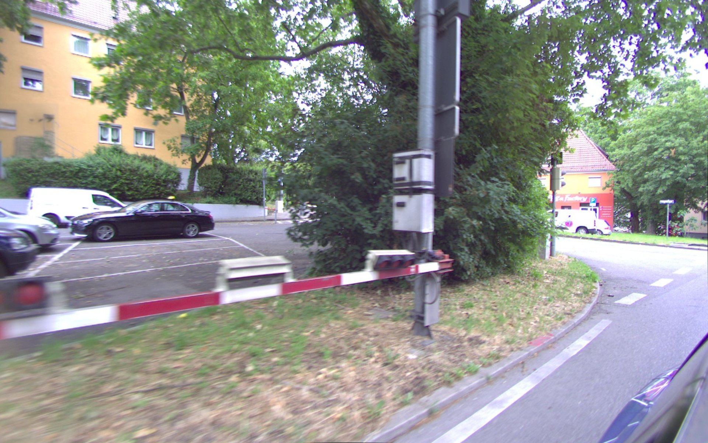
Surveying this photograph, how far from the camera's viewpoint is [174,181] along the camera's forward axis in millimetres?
22721

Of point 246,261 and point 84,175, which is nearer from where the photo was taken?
point 246,261

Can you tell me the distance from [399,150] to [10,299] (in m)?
6.25

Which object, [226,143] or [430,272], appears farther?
[226,143]

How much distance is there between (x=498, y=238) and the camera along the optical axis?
25.1 feet

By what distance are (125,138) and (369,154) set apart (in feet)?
85.1

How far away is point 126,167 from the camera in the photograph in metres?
20.8

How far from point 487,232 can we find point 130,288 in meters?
6.89

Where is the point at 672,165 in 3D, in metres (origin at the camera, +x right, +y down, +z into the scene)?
(27.75, -4.23, 31.47)

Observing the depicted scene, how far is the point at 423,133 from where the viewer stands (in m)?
4.09

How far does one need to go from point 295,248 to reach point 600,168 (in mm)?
39329

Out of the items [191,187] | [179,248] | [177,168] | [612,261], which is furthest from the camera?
[191,187]

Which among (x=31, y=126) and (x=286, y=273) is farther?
(x=31, y=126)

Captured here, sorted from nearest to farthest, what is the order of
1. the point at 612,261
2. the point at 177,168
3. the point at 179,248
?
the point at 179,248 < the point at 612,261 < the point at 177,168

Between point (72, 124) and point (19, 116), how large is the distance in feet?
8.68

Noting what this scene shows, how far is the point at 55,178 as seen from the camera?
19.0 metres

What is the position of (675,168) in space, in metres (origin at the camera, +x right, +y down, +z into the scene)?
(27.49, -3.92, 30.81)

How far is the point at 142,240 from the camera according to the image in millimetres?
13311

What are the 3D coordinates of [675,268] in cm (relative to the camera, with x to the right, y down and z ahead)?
(986, 148, 1106)

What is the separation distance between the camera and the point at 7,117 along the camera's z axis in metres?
22.1

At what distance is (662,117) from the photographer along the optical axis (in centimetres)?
3488

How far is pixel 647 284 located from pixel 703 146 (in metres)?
32.0

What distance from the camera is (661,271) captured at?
1040cm
